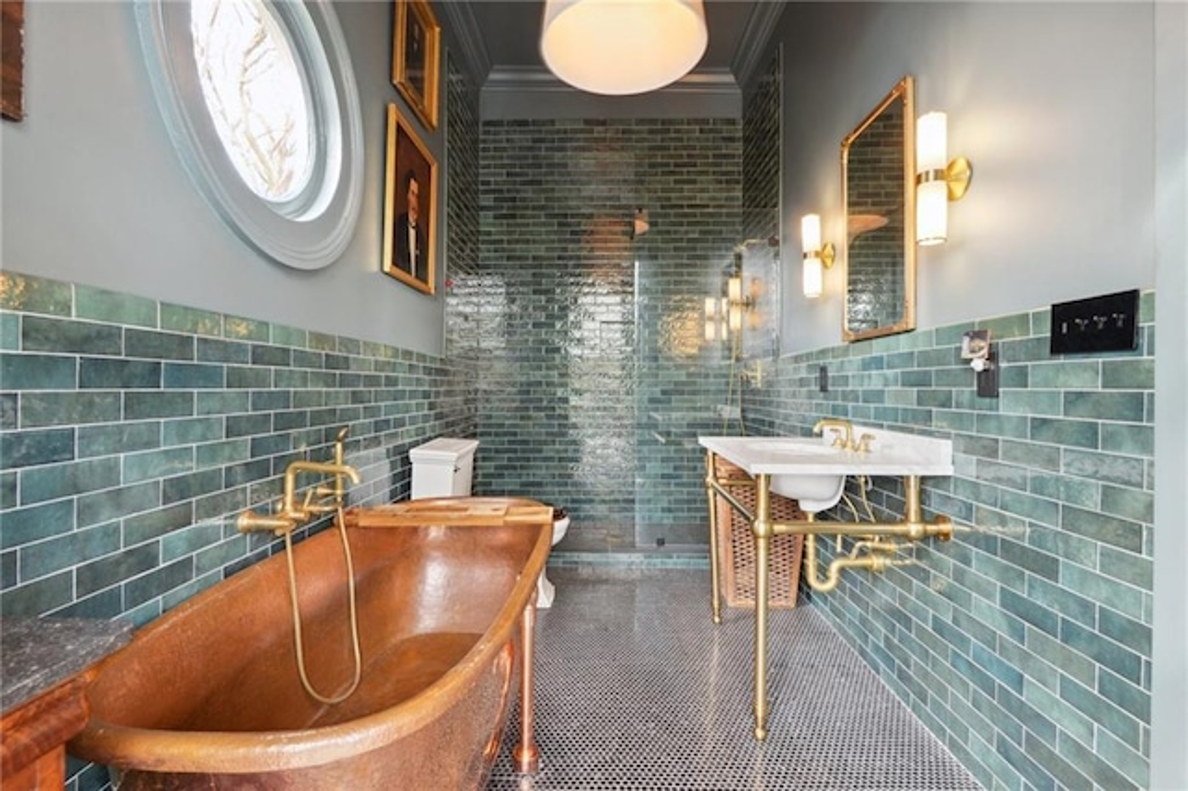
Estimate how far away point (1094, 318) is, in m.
1.135
